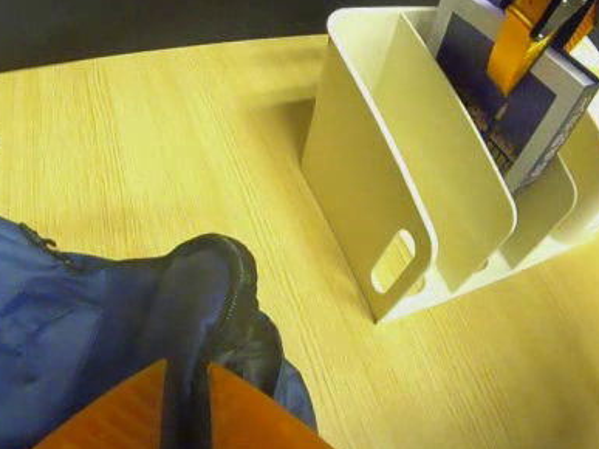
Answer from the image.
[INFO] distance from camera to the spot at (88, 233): 18.2 in.
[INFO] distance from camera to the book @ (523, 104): 15.3 in.
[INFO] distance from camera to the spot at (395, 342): 18.1 in.
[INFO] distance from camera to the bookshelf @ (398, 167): 15.1 in.
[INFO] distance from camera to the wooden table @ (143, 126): 21.7 in.
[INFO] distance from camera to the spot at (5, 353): 10.9 in.
